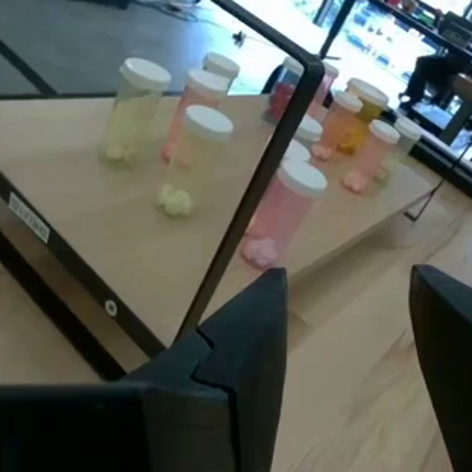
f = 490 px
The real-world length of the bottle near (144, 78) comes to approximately 6.7cm.
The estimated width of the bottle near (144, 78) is 2.3cm.
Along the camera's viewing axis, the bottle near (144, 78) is 28.1cm out.
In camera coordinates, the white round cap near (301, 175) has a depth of 26.4cm.
